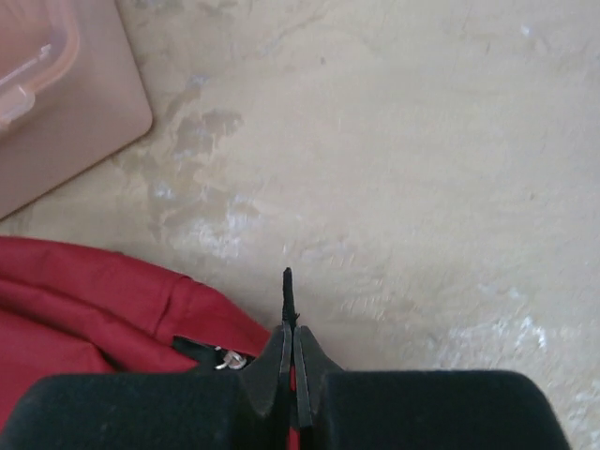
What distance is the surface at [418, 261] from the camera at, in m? 0.269 m
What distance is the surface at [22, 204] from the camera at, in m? 0.362 m
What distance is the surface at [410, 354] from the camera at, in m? 0.257 m
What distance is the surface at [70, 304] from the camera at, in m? 0.243 m
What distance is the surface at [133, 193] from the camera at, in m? 0.346 m
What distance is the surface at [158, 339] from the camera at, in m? 0.225 m
